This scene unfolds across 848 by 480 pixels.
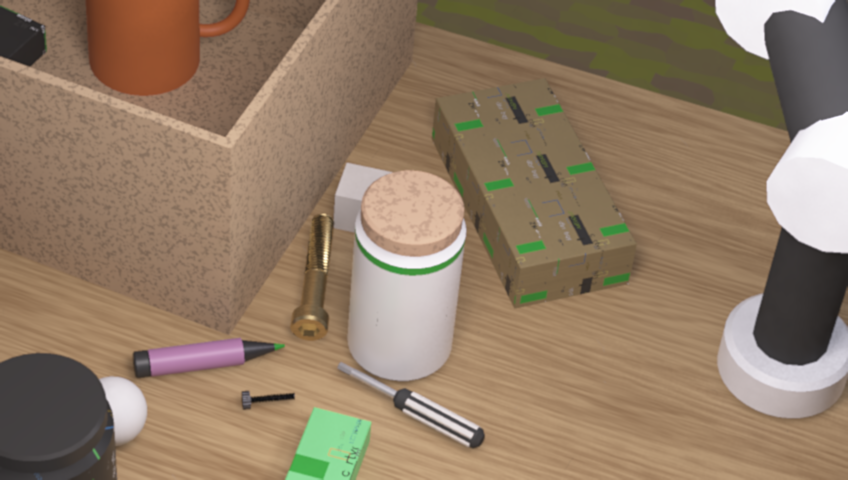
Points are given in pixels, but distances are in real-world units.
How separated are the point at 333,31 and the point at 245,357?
0.22 meters

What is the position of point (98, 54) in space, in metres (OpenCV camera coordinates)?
(-0.233, -0.133, 1.527)

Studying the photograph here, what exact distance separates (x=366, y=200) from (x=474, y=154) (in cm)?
18.2

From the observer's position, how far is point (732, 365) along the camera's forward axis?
1374 mm

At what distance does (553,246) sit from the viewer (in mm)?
1412

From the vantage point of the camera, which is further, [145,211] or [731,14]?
[145,211]

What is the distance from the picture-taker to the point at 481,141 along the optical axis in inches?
58.11

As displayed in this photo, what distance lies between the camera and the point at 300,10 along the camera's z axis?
1590 millimetres

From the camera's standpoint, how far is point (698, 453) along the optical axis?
1.35m

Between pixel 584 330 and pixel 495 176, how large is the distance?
12.3 cm

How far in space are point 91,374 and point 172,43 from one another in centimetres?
36.4

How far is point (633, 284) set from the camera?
1.45 m

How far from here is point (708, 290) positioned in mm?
1452

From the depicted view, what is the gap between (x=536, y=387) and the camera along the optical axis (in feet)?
4.54

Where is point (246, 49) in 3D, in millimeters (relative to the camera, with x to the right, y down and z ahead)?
(-131, -141, 1581)

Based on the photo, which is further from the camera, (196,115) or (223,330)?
(196,115)

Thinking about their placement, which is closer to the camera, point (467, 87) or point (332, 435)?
point (332, 435)
